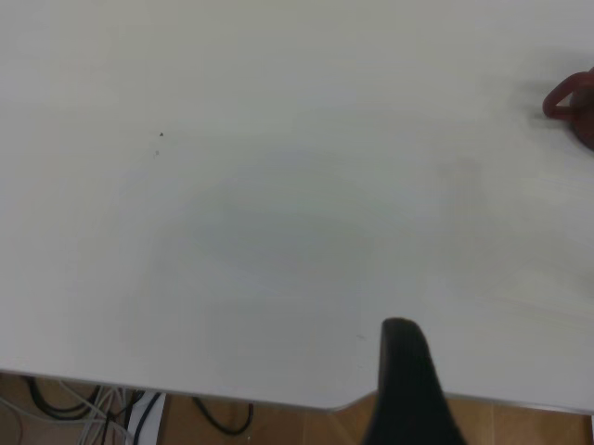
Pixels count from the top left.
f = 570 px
Tell me the distance from the viewpoint to the point at (558, 355). -> 0.493 m
Please identify which of the point at (254, 315) and the point at (79, 56) is nearest the camera. -> The point at (254, 315)
Depth estimate for the point at (160, 109), please. -> 0.578 m
How far from the camera would you say the point at (28, 313) is? -> 0.483 m
distance camera the point at (424, 46) -> 0.635 m
Need depth of the point at (449, 277) from the camera. -> 0.518 m
